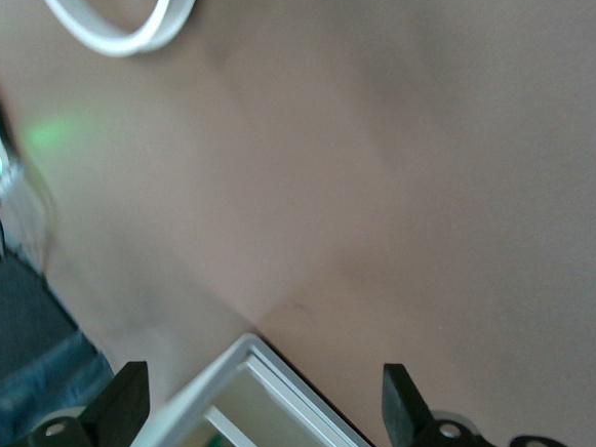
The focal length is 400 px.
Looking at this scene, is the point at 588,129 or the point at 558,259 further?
the point at 558,259

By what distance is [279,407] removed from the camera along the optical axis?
0.416 m

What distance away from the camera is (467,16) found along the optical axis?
0.197 m

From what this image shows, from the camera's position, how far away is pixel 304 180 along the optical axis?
29.2cm

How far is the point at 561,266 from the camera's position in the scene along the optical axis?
0.230 meters

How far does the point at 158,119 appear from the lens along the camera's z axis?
1.104ft

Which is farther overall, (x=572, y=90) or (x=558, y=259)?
(x=558, y=259)

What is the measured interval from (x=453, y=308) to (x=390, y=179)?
10.3 cm

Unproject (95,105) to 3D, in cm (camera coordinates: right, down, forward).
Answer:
(-18.9, -11.1, 36.9)

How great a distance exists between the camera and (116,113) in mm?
359

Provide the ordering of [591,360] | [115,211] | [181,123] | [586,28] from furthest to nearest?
[115,211]
[181,123]
[591,360]
[586,28]

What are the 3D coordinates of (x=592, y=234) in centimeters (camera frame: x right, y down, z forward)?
(15.8, 0.6, 21.4)

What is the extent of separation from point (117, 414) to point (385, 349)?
0.251m

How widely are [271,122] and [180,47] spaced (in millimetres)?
88

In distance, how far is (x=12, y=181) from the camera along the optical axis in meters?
0.530

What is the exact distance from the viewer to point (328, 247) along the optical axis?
0.310 metres

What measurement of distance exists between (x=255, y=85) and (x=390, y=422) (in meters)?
0.223

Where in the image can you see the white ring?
(124, 49)
